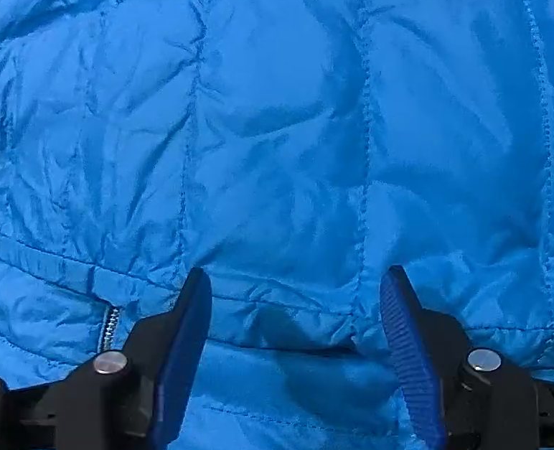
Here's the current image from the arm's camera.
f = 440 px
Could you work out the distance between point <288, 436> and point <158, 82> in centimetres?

14.9 cm

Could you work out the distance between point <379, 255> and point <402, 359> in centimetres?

5.1 cm

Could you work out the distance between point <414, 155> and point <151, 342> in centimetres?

10.1 cm

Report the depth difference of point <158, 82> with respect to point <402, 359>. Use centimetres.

7.5 cm

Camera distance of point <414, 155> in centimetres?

14.1 cm

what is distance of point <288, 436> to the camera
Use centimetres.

14.6 cm

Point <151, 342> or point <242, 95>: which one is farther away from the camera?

Point <242, 95>

